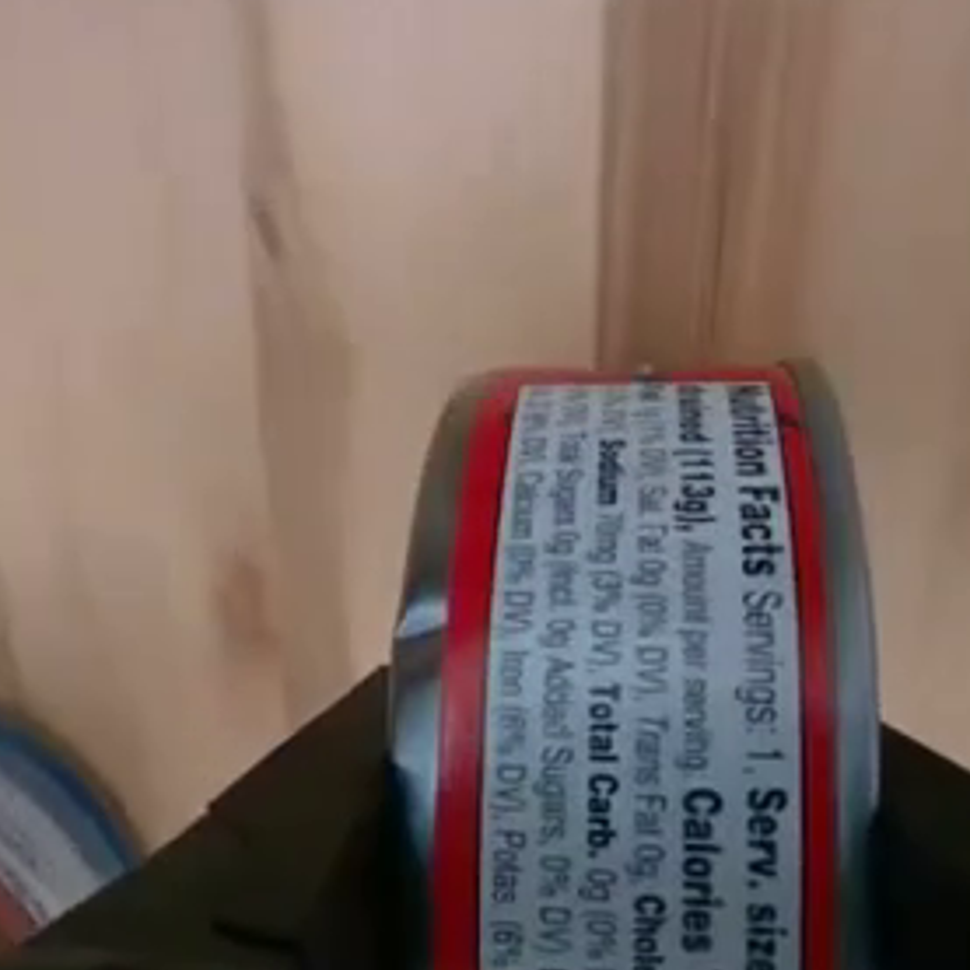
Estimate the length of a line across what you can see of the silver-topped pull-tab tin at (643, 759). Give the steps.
Real size: about 3.3 cm
Edge pixels: (397, 762), (873, 757)
Size in the image = sqrt((873 - 397)^2 + (762 - 757)^2) = 476 px
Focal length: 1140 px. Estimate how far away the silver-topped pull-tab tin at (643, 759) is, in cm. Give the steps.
Distance = focal length * real size / size in the image = 1140 * 3.3 / 476 = 7.9 cm
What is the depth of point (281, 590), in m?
0.172
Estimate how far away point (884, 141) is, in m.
0.134
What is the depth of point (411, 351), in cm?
15.3
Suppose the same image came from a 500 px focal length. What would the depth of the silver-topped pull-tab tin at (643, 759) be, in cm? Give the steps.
Distance = focal length * real size / size in the image = 500 * 3.3 / 476 = 3.5 cm
